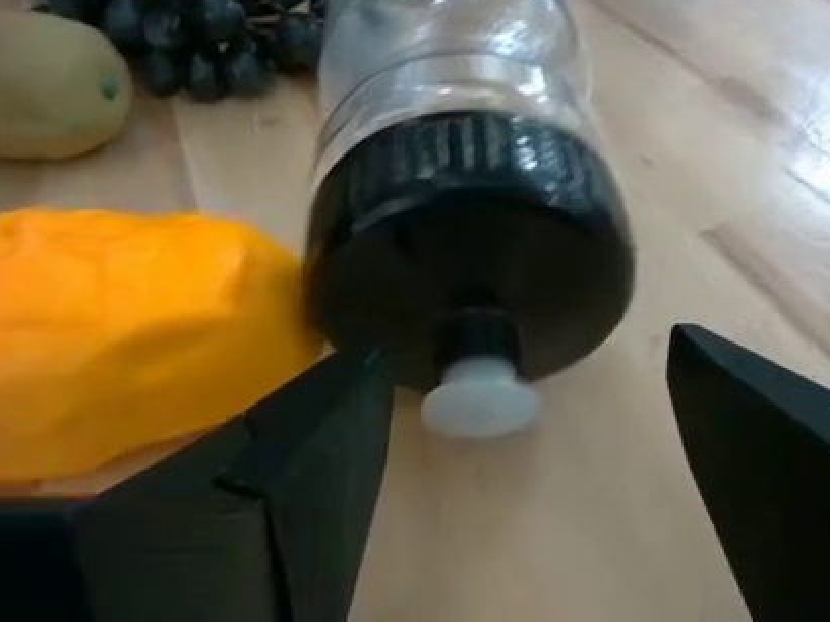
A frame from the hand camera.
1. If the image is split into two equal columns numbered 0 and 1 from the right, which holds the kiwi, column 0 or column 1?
Column 1.
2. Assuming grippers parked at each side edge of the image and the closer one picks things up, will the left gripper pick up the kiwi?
Yes.
